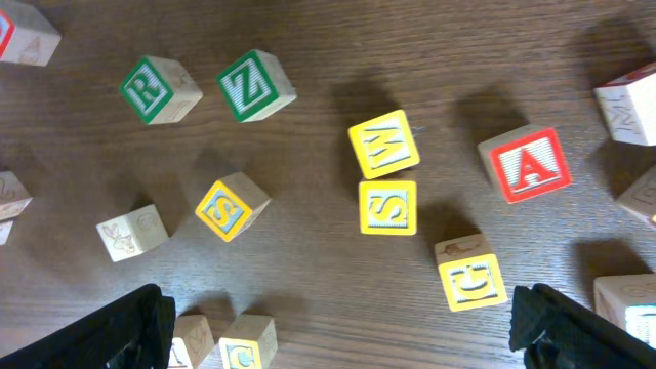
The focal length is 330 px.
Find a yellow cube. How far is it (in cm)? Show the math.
Pixel: (381, 136)
Edge pixels: (356, 154), (412, 135)
Size in pixels = sqrt((412 - 356)**2 + (154 - 135)**2) = 59 px
Physical size ~ 3.0 cm
Distance = focal length * physical size / size in pixels = 330 * 3.0 / 59 = 16.8 cm
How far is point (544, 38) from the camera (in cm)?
17.4
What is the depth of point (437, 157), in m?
0.200
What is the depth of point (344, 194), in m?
0.219
